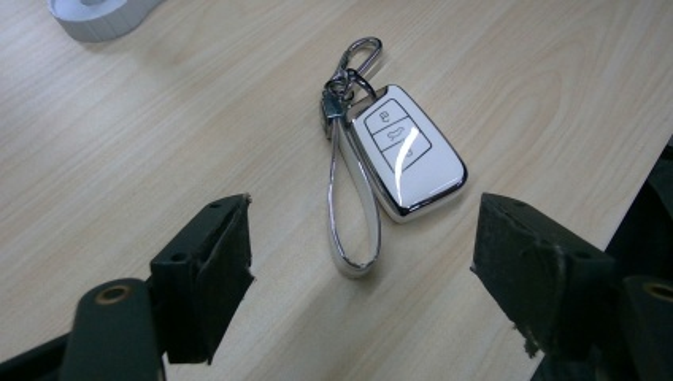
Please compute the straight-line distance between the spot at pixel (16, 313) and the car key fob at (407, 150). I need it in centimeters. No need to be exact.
18 cm
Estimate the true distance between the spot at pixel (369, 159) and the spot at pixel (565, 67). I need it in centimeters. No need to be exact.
13 cm
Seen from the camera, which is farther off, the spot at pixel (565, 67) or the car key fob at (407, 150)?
the spot at pixel (565, 67)
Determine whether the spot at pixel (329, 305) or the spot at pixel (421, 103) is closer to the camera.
the spot at pixel (329, 305)
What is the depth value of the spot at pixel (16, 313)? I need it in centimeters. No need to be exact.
15 cm
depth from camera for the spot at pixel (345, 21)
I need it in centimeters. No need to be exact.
22 cm
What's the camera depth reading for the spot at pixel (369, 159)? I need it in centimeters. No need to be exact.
16 cm
